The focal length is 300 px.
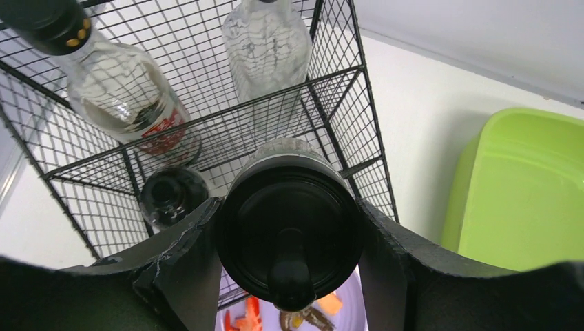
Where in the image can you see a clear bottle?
(265, 48)

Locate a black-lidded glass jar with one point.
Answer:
(289, 227)

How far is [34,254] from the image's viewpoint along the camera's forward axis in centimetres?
37.9

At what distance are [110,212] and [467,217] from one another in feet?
1.485

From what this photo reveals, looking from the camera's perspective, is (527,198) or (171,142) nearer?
(171,142)

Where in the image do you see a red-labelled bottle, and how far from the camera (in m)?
[131,103], 0.207 m

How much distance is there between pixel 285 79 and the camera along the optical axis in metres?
0.227

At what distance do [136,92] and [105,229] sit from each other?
26.5cm

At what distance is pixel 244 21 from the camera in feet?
0.599

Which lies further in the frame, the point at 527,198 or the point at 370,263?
the point at 527,198

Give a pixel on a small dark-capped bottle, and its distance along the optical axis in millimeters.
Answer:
(172,196), 231 millimeters

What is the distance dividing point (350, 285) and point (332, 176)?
316mm

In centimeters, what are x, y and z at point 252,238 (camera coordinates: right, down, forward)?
(-1.7, 2.7, 11.7)

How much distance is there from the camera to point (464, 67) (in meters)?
0.492

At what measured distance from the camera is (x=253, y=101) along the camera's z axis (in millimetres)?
227

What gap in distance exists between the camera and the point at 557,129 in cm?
40.7

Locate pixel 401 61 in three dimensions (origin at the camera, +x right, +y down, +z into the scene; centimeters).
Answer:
(16.8, -17.0, 47.5)

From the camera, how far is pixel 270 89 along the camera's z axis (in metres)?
0.234

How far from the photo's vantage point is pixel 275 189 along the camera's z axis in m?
0.114

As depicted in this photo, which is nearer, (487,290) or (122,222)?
(487,290)

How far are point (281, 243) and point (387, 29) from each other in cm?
48.4
